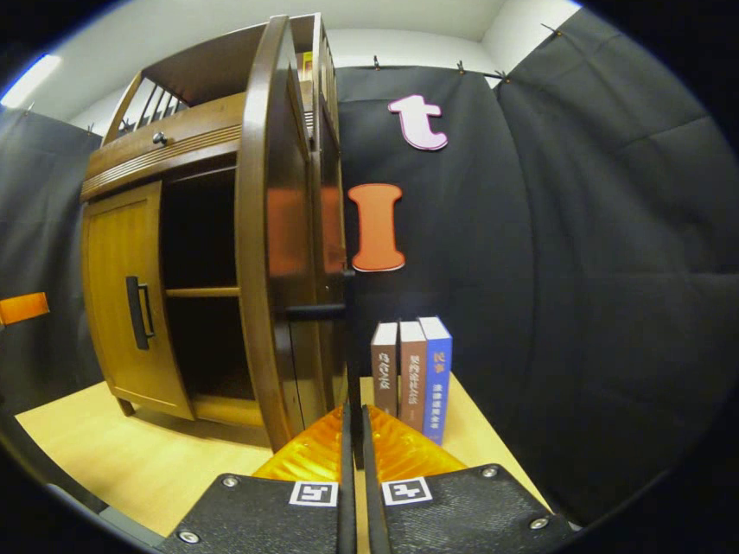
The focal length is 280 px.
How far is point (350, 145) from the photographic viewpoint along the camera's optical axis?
2.946ft

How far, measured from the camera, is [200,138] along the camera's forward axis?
0.352 m

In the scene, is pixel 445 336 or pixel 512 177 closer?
pixel 445 336

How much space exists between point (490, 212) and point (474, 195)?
0.282 feet

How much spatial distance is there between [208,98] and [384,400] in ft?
4.174

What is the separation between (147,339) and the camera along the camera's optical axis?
0.361 metres

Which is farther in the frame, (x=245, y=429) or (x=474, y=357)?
(x=474, y=357)

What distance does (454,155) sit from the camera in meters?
0.895

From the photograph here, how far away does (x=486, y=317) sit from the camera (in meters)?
0.916

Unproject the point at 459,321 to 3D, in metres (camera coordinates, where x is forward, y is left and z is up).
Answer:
(0.923, -0.318, -0.173)

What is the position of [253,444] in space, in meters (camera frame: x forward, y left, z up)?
(0.463, 0.243, -0.423)

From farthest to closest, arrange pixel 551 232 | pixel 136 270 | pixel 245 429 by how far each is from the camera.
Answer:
1. pixel 551 232
2. pixel 245 429
3. pixel 136 270

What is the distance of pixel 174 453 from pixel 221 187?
67.6 cm

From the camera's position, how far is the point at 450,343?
423 mm

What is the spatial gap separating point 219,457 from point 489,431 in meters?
0.576

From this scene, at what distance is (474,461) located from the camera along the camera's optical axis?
0.374 m

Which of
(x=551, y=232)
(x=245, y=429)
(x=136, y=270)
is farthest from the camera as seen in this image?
(x=551, y=232)

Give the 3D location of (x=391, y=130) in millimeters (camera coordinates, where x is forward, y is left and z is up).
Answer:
(892, -98, 617)

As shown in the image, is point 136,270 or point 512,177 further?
point 512,177

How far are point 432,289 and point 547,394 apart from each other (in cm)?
70.0

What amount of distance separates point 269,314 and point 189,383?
0.559 meters

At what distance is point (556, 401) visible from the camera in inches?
31.76

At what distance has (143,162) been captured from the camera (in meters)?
0.350
